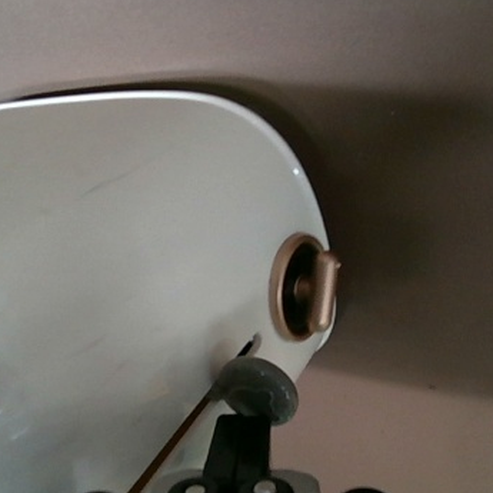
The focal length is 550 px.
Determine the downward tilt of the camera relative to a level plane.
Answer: 43 degrees
